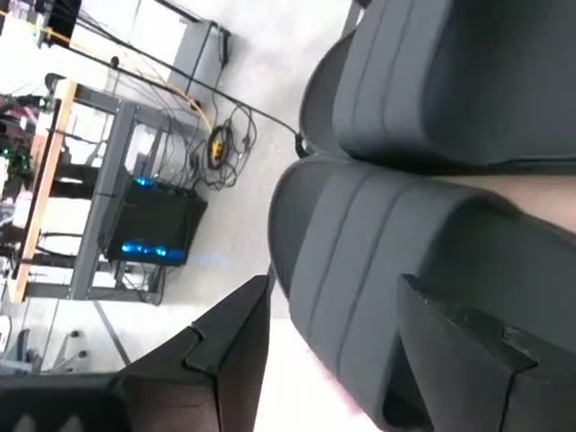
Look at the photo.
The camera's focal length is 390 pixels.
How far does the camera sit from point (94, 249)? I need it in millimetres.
approx. 2297 mm
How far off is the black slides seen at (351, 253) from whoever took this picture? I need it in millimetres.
approx. 149 mm
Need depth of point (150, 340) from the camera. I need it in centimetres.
approx. 262.8 cm
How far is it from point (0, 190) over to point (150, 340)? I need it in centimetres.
approx. 127.6 cm
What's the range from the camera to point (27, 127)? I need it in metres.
approx. 2.386 m
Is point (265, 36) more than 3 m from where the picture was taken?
no
